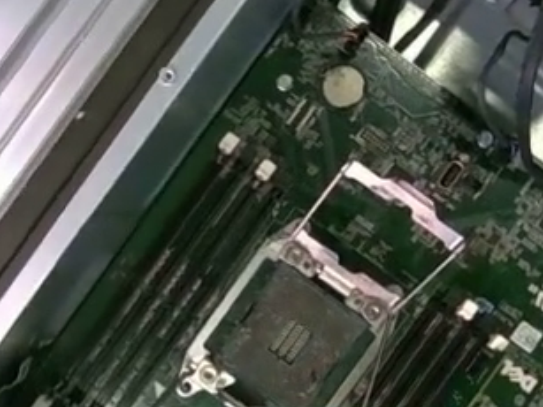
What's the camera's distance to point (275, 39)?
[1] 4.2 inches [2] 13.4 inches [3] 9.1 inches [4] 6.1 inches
2
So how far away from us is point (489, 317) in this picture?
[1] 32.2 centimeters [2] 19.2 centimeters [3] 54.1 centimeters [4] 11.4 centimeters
1
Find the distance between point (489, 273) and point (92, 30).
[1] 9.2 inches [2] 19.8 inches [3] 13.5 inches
1
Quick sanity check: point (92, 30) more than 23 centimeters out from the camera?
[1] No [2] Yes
2
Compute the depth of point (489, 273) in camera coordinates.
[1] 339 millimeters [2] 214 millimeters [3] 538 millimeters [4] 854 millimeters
1
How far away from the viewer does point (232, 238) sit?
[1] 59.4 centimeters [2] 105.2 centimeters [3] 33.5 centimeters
3
